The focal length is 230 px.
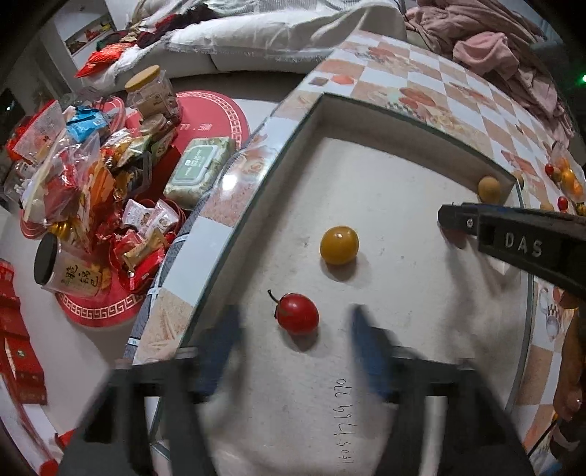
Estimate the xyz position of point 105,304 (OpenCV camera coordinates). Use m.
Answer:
(-0.401, 0.114, 0.343)

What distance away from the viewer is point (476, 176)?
0.16 meters

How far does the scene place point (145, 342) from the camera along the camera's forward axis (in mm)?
133

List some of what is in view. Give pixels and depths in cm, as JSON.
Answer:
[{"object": "red cherry tomato", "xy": [297, 314], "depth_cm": 11.2}, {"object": "shallow white tray", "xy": [366, 121], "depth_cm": 17.4}, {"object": "yellow tomato", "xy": [339, 244], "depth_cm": 12.7}]

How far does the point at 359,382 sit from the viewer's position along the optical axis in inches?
4.50

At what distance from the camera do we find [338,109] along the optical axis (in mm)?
174

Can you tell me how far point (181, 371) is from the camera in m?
0.07

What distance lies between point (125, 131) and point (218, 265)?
0.62 meters

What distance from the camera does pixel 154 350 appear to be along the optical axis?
0.13m

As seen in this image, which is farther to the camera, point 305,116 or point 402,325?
point 305,116

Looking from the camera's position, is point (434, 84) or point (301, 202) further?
point (434, 84)

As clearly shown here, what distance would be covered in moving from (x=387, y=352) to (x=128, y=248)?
0.41 metres

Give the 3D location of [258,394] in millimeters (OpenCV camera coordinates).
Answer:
(-22, 86, 115)

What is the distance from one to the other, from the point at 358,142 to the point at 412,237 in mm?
98

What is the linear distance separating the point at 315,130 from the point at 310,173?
2.01 inches

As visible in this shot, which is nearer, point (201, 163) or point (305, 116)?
point (305, 116)

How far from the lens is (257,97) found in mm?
1040

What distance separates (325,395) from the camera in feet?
0.37
